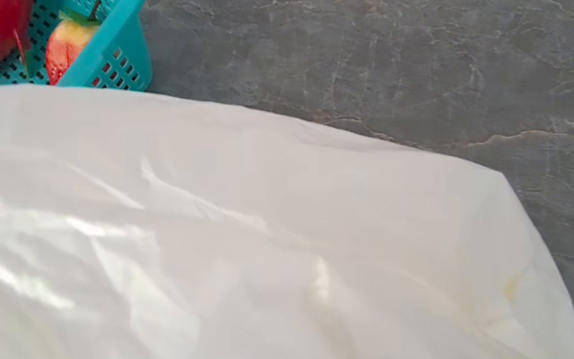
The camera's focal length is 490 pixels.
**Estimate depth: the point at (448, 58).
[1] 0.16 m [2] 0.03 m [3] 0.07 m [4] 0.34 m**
[4] 0.34 m

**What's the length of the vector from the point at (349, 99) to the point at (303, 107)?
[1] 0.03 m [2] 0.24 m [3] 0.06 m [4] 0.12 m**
[1] 0.03 m

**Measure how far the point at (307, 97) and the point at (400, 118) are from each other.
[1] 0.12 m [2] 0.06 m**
[2] 0.06 m

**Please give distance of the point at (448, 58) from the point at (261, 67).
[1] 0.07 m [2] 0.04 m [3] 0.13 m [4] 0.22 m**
[3] 0.13 m

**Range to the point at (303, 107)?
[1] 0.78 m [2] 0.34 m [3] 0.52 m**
[2] 0.34 m

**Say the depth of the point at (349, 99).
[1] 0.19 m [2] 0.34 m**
[2] 0.34 m

